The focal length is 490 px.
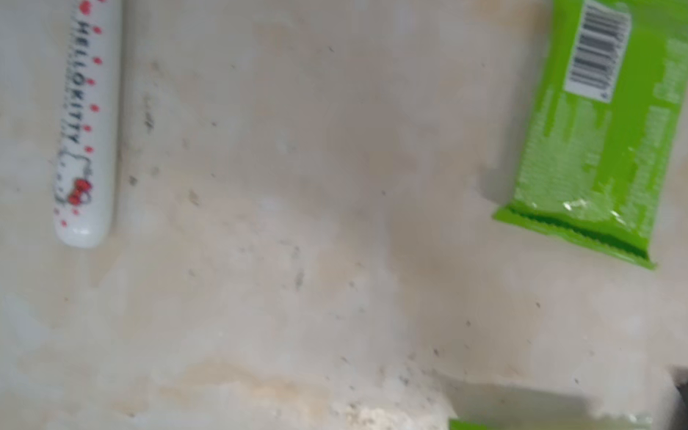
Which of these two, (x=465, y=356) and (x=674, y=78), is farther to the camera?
(x=465, y=356)

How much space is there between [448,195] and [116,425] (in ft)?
0.446

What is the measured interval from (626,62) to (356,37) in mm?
83

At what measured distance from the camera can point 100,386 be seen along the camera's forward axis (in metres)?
0.187

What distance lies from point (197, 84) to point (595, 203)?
0.129 meters

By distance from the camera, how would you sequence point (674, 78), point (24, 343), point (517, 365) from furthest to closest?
1. point (24, 343)
2. point (517, 365)
3. point (674, 78)

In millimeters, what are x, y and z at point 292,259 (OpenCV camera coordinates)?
(-15, 14, 171)

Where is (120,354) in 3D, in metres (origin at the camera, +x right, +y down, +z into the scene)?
(-0.072, 0.044, 0.184)

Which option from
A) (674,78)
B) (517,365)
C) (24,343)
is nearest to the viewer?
(674,78)

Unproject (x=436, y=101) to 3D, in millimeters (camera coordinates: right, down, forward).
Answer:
(31, -34, 157)

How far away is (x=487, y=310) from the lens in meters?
0.163

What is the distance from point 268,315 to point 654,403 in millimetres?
140

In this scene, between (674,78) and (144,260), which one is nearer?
(674,78)

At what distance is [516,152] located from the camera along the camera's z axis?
0.155 meters

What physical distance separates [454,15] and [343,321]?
101 mm

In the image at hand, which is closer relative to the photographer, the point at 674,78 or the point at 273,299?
the point at 674,78

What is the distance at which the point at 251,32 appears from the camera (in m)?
0.164

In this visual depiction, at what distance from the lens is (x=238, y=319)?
17.7 centimetres

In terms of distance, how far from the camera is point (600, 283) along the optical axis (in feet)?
0.511

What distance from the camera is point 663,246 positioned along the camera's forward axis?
0.494ft

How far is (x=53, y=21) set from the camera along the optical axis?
0.568 feet

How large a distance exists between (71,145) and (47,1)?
0.141 feet

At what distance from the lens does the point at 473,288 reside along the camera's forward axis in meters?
0.162
